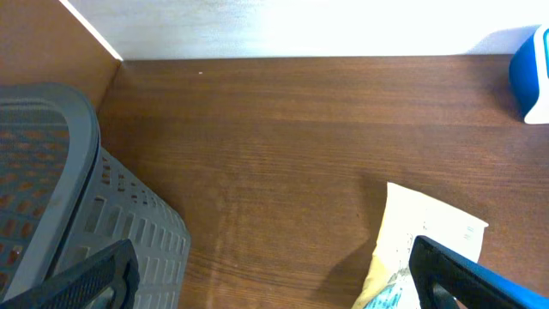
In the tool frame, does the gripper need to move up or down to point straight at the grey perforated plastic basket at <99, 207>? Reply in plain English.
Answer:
Go down.
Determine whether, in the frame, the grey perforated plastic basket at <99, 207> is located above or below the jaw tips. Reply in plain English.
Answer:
The grey perforated plastic basket at <99, 207> appears above the jaw tips in the frame.
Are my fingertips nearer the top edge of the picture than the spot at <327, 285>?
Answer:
Yes.
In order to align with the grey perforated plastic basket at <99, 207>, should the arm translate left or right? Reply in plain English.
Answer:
Left, as far as I can tell.
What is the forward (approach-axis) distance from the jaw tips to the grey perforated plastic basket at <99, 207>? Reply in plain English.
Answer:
About 10.9 cm.
